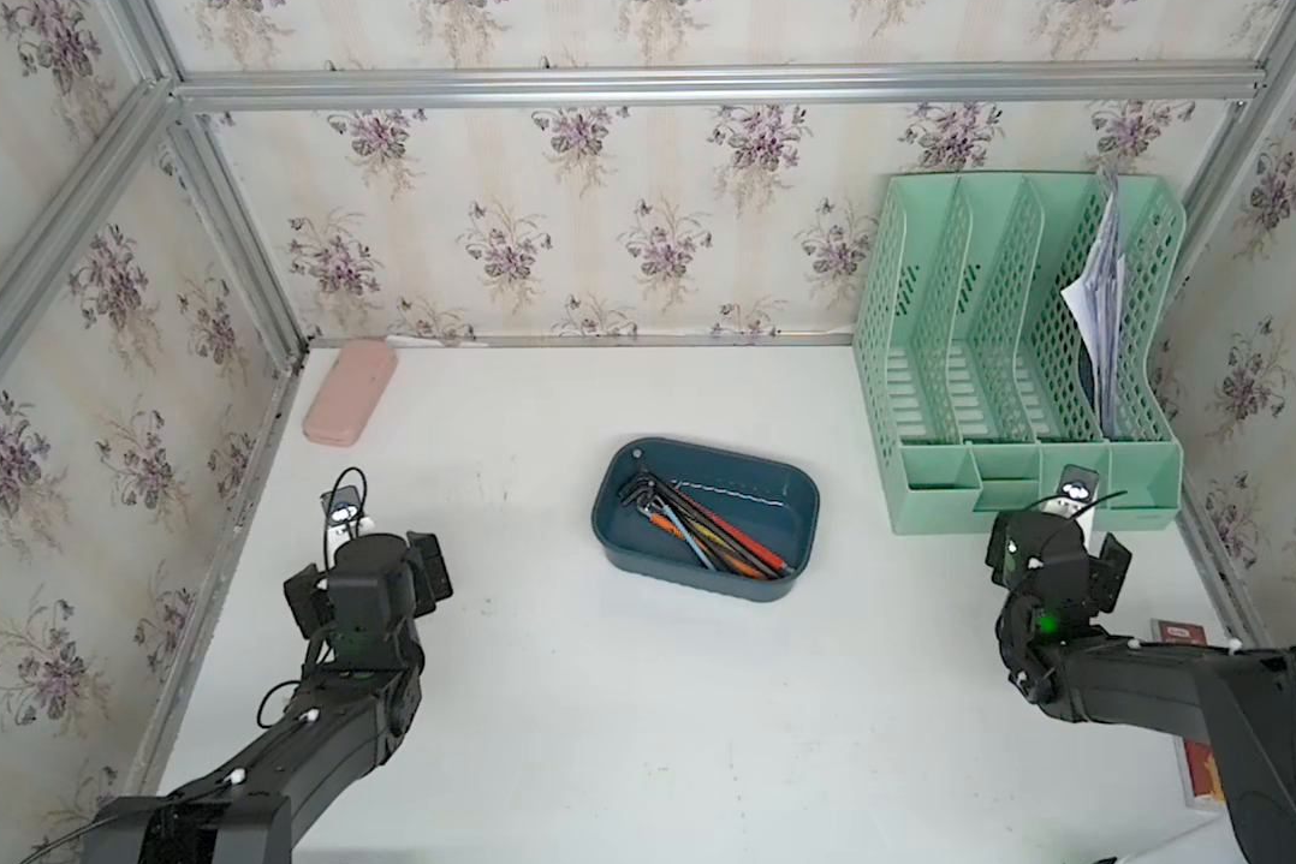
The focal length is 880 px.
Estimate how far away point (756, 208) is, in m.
1.127
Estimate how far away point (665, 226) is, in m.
1.143
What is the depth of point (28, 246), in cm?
75.9
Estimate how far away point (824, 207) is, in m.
1.129
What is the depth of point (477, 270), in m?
1.184
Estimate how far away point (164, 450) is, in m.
0.980
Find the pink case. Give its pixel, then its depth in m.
(360, 374), 1.157 m
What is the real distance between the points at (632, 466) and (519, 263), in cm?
33.6
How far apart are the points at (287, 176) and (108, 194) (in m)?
0.263
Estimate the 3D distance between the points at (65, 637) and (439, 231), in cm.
61.2
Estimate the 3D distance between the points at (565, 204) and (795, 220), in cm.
29.6
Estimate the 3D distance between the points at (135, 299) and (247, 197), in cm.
21.6
